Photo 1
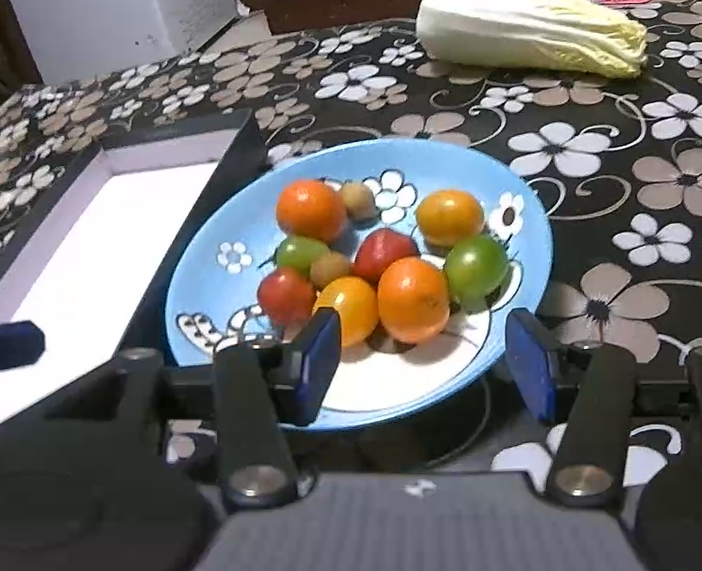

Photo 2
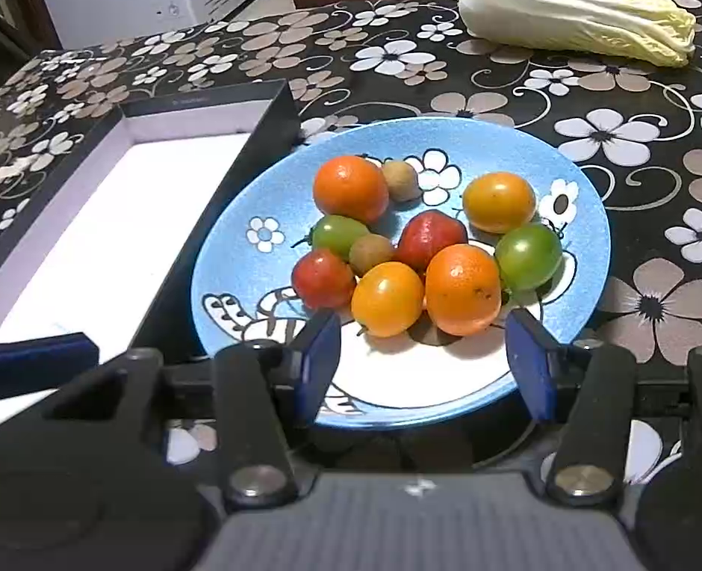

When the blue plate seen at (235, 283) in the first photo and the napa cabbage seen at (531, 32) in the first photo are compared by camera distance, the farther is the napa cabbage.
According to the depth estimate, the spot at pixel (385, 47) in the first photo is 0.555 metres from the camera.
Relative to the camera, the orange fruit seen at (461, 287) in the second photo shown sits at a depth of 0.230 metres.
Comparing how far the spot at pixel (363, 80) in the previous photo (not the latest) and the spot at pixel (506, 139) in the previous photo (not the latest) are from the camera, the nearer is the spot at pixel (506, 139) in the previous photo (not the latest).
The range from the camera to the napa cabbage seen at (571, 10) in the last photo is 0.376 metres.
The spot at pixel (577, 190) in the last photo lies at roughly 0.262 metres from the camera.
